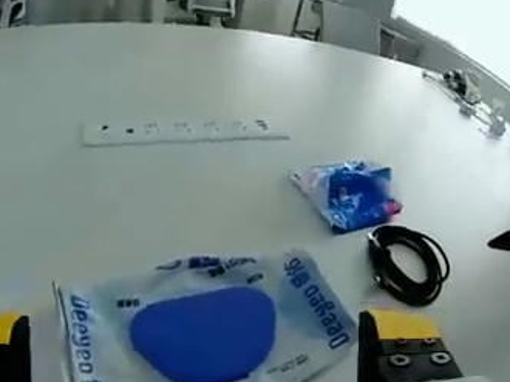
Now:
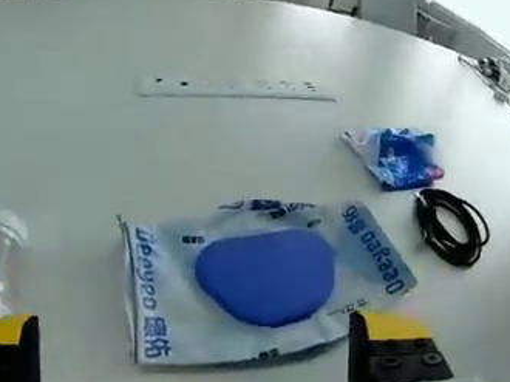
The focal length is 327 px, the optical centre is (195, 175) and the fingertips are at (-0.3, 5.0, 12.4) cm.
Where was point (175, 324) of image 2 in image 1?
out of view
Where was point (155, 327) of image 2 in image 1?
out of view
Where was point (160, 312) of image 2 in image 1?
[97, 376]
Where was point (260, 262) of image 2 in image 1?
[196, 323]
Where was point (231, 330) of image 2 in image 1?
out of view
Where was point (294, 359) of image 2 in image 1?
out of view
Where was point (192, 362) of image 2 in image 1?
out of view
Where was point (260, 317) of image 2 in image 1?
[196, 378]
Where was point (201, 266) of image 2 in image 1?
[136, 330]
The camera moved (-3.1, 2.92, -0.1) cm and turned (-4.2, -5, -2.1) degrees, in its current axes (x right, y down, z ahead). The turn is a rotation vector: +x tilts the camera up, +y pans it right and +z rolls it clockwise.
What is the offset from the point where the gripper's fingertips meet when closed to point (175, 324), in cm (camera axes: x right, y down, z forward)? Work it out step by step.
In image 1: out of view, so can't triangulate
Depth ≈ 19.0 cm
Right of the camera ≈ -1.2 cm
Down from the camera ≈ 9.3 cm
From the fingertips = (right, down, depth) - fingertips = (-1.2, 9.3, 19.0) - (-0.3, 5.0, 12.4) = (-0.9, 4.3, 6.6) cm
Between the fingers? no
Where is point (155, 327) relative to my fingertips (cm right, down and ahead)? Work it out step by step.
In image 1: out of view, so can't triangulate
Depth ≈ 18.4 cm
Right of the camera ≈ -2.4 cm
Down from the camera ≈ 9.3 cm
From the fingertips = (right, down, depth) - fingertips = (-2.4, 9.3, 18.4) - (-0.3, 5.0, 12.4) = (-2.1, 4.3, 6.0) cm
Between the fingers? no
